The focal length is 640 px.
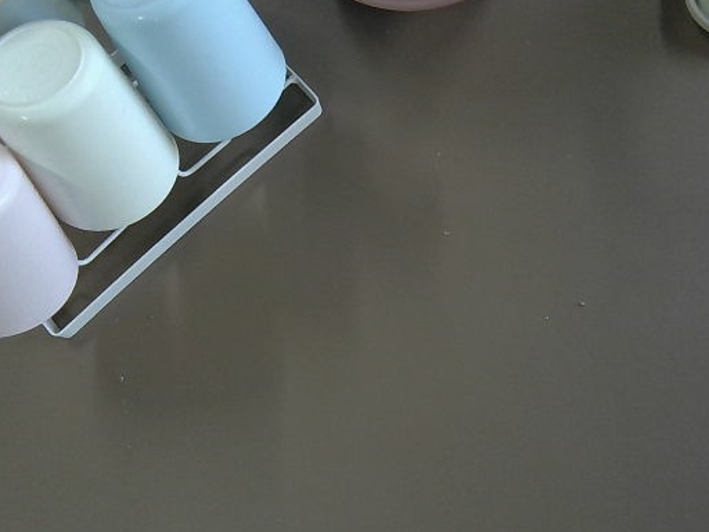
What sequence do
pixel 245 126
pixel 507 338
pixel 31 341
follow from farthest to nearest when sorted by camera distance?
pixel 31 341, pixel 507 338, pixel 245 126

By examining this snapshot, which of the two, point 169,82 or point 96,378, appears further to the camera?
point 96,378

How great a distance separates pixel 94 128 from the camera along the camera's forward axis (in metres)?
0.286

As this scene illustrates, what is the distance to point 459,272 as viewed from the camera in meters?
0.398

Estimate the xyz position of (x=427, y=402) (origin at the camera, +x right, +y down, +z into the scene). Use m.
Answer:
(0.043, 0.081, 0.384)

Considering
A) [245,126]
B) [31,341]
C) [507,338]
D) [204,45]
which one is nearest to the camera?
[204,45]

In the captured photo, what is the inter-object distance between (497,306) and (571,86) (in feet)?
0.495

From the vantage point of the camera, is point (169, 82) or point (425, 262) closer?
point (169, 82)

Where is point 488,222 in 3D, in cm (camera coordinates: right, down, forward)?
(8.3, -2.7, 40.3)

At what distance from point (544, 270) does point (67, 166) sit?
27.1 centimetres

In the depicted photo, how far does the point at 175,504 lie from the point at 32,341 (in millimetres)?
144

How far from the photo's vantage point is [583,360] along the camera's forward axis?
380 mm

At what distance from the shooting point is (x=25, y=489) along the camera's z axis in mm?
398

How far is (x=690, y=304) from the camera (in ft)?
1.248

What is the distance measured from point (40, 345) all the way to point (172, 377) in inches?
3.66

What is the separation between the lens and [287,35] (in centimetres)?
44.6

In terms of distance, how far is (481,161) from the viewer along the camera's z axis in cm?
41.2

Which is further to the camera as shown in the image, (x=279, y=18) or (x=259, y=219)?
(x=279, y=18)

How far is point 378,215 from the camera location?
1.350 ft

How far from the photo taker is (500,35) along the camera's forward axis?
42.9cm

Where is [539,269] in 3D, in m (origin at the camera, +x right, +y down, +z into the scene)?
(0.112, 0.002, 0.394)

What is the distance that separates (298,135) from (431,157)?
0.089 m

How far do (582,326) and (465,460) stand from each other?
0.105 meters
